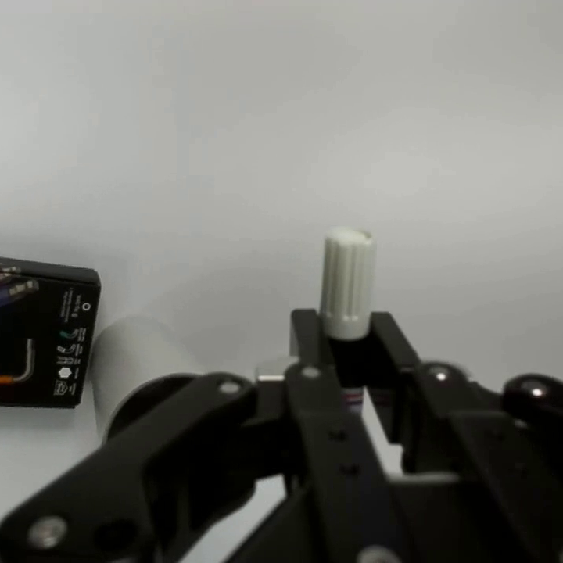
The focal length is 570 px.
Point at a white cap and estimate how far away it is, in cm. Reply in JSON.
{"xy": [349, 260], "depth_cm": 16.1}
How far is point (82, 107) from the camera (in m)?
0.389
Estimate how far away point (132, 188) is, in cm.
41.6
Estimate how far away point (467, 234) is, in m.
0.539
